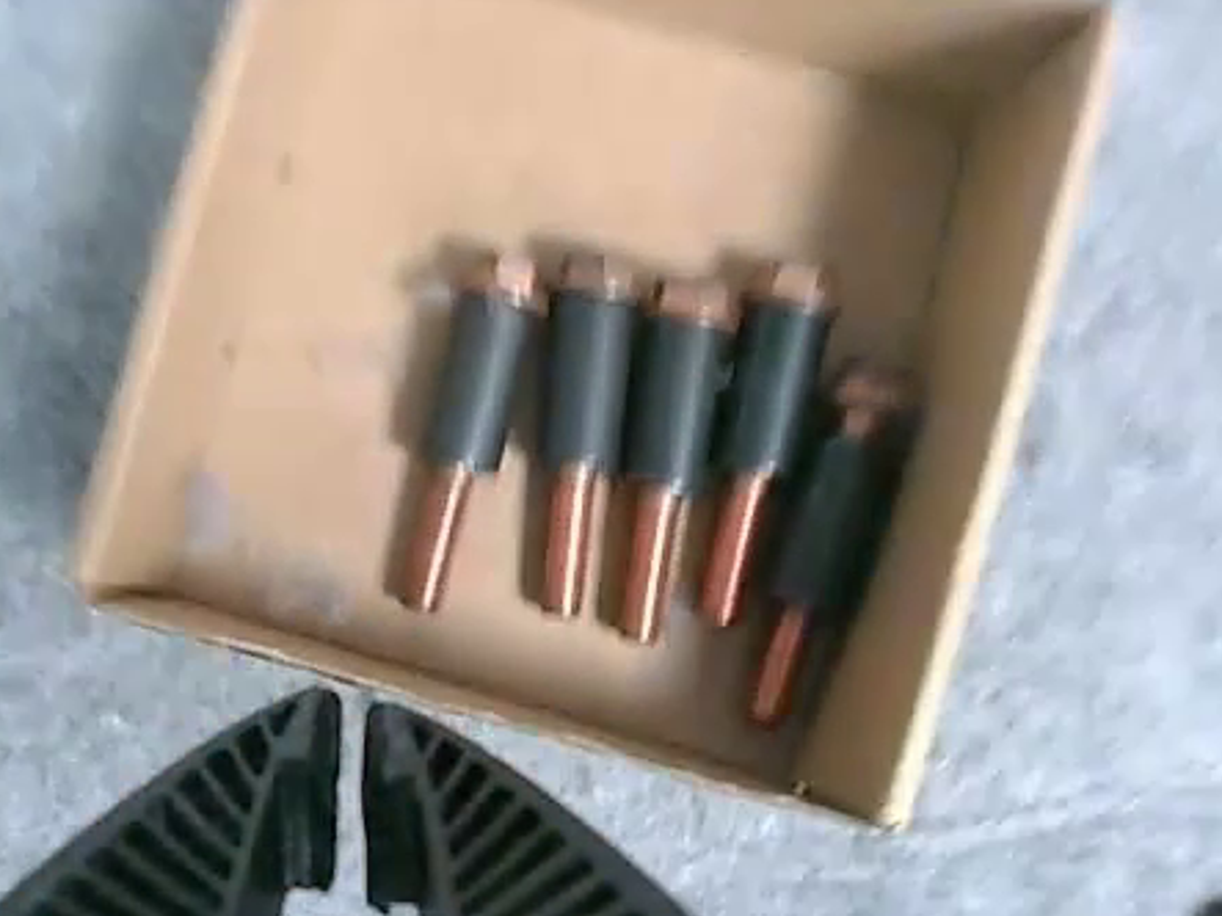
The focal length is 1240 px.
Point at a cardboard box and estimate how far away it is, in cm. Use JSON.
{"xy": [313, 332], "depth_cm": 26.7}
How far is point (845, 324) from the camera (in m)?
0.265
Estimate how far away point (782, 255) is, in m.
0.267
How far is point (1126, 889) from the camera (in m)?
0.256
